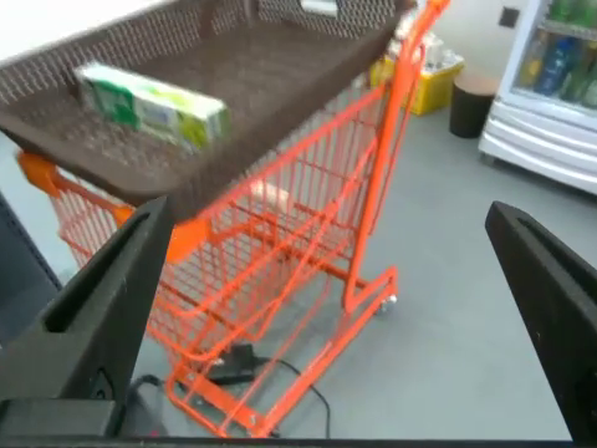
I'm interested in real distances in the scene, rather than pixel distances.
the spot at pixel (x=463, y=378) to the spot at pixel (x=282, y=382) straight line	47 centimetres
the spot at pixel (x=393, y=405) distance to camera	101 centimetres
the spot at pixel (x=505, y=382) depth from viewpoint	105 centimetres
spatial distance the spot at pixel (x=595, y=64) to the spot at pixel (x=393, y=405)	137 centimetres
